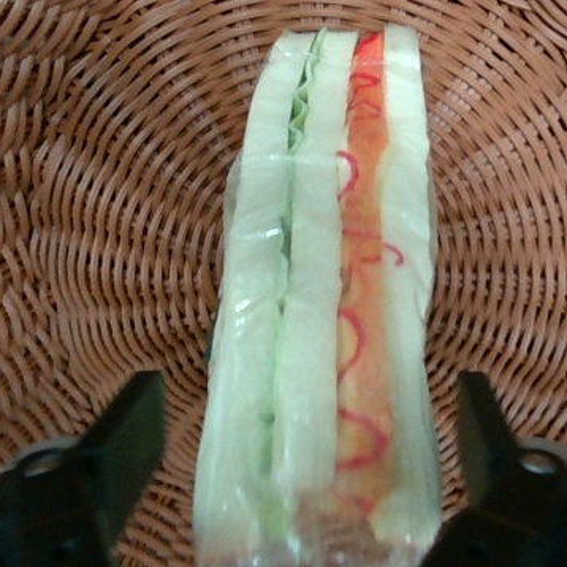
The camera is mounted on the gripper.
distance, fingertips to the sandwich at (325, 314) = 41 mm
